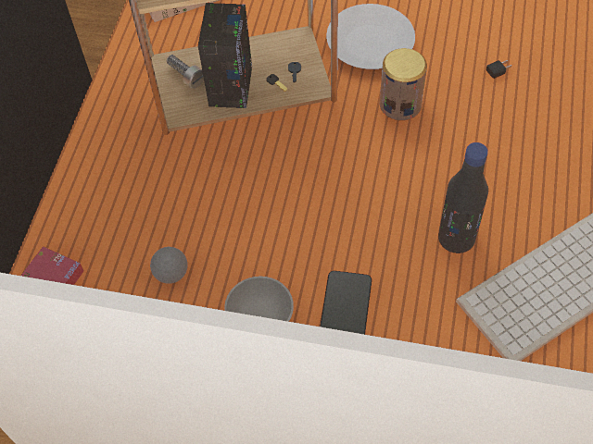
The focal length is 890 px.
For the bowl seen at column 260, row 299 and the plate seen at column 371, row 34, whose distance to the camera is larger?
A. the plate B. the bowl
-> A. the plate
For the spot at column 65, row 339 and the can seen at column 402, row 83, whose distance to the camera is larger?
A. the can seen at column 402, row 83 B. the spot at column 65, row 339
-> A. the can seen at column 402, row 83
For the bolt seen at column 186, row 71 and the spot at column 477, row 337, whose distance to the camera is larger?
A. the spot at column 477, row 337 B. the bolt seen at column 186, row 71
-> B. the bolt seen at column 186, row 71
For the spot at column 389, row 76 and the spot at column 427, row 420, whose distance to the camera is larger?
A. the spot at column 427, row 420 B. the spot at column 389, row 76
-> B. the spot at column 389, row 76
